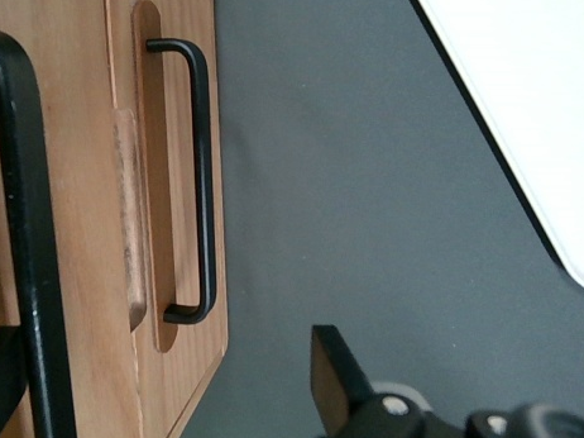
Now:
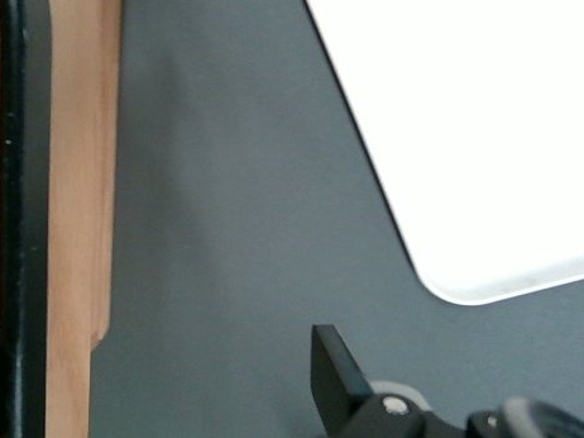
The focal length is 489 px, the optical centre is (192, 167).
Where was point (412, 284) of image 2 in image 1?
[560, 280]
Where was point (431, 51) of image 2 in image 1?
[561, 31]
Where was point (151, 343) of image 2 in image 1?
[274, 358]
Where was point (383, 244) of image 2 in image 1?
[521, 241]
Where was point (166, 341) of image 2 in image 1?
[290, 355]
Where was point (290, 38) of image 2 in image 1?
[397, 37]
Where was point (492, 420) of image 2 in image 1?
on the gripper
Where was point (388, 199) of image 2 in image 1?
[523, 193]
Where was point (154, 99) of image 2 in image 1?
[257, 114]
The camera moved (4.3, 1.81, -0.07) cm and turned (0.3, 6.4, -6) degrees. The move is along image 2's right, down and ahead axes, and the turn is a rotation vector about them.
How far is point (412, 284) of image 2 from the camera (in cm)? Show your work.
Match in image 1: (560, 280)
Lens distortion: small
With the camera's turn undone = (560, 280) rotated by (-0.3, -6.4, 6) degrees = (469, 307)
Shift in x = 469 − 412 = 57 px
Pixels from centre = 469 − 192 = 277 px
Depth = (focal length × move right − pixels from centre × move ahead) / shift = (489 × 4.3 − 277 × (-0.07)) / 57 = (2102.7 − (-19.39)) / 57 = 2122.09 / 57 = 37.2 cm
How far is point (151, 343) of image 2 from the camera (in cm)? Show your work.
Match in image 1: (274, 358)
Lens distortion: small
With the camera's turn undone = (274, 358) rotated by (-0.3, -6.4, 6) degrees = (199, 364)
Shift in x = 199 − 151 = 48 px
Pixels from centre = 199 − 192 = 7 px
Depth = (focal length × move right − pixels from centre × move ahead) / shift = (489 × 4.3 − 7 × (-0.07)) / 48 = (2102.7 − (-0.49)) / 48 = 2103.19 / 48 = 43.8 cm
